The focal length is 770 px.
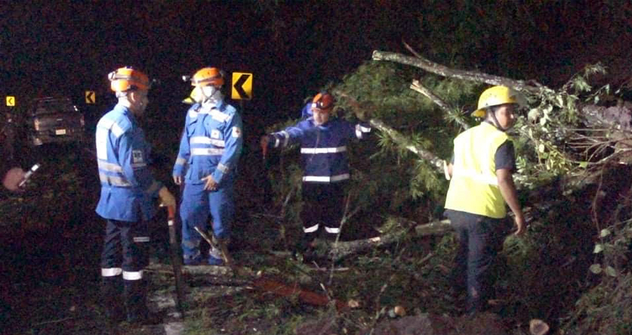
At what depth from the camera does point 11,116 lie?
13000 mm

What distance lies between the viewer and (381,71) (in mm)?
7891

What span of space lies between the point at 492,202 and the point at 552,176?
0.93 meters

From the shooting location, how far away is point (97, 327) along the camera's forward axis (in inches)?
219

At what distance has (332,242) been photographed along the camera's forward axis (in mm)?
7266

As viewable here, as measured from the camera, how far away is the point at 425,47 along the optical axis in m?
8.57

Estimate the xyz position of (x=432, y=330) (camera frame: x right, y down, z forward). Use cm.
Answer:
(75, 104, 492)

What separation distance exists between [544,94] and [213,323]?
3079mm

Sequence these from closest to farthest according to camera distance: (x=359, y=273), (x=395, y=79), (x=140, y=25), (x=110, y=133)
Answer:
(x=110, y=133)
(x=359, y=273)
(x=395, y=79)
(x=140, y=25)

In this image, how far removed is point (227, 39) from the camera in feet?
38.2

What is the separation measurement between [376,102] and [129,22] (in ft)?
18.5

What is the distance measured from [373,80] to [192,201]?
232 centimetres

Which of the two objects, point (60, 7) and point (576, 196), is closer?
point (576, 196)

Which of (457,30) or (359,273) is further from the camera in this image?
(457,30)

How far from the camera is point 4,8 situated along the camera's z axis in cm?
1181

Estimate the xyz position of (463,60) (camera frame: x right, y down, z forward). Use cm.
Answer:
(158, -114, 821)

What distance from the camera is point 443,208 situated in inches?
278

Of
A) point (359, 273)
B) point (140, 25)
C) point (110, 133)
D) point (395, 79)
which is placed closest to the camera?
point (110, 133)

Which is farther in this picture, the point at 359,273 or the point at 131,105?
the point at 359,273

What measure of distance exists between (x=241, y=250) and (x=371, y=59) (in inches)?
101

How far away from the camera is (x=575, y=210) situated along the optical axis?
5980 millimetres

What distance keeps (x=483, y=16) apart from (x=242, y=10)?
4.29 m

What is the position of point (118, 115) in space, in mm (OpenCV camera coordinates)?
(-1382, -362, 5359)
